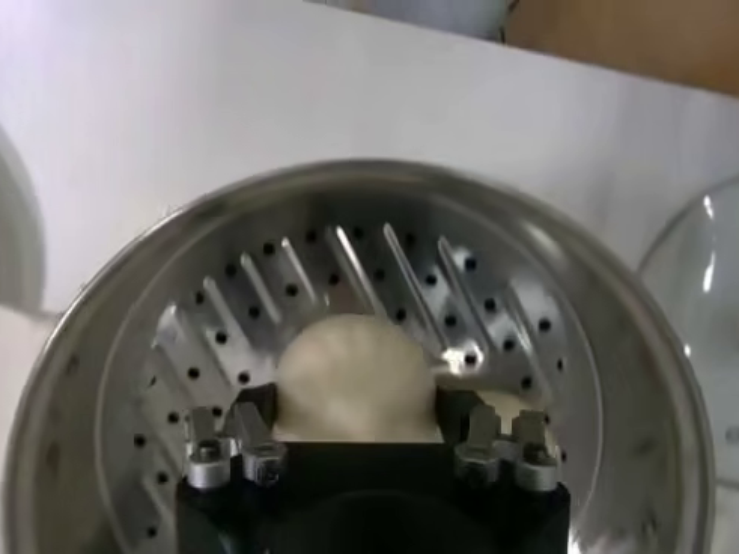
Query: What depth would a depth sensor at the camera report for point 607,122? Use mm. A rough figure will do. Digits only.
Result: 424
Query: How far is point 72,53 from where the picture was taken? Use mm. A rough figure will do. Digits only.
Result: 363
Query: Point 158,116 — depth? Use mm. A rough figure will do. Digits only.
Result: 378
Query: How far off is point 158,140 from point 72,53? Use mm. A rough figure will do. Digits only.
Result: 91
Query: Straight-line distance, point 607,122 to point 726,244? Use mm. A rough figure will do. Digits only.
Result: 149
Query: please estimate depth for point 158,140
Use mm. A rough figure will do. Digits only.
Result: 380
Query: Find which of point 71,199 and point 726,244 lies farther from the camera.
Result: point 726,244
